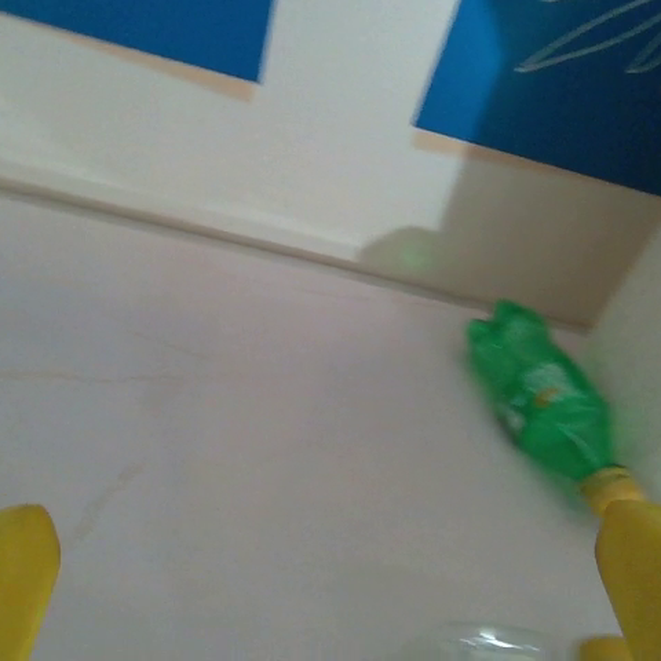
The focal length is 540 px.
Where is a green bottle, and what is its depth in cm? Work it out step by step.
Position in the image: (555, 416)
Endpoints: (515, 442), (590, 384)
Span in the image = sqrt((590 - 515)^2 + (442 - 384)^2) = 95 px
Real span: about 6.1 cm
Distance from the camera = focal length * real span / span in the image = 540 * 6.1 / 95 = 34.7 cm
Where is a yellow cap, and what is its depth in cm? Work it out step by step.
Position in the image: (610, 485)
Endpoints: (584, 498), (633, 481)
Span in the image = sqrt((633 - 584)^2 + (498 - 481)^2) = 52 px
Real span: about 2.9 cm
Distance from the camera = focal length * real span / span in the image = 540 * 2.9 / 52 = 30.1 cm
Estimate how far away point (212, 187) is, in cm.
46.5
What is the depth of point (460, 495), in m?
0.333
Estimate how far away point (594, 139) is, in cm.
42.8
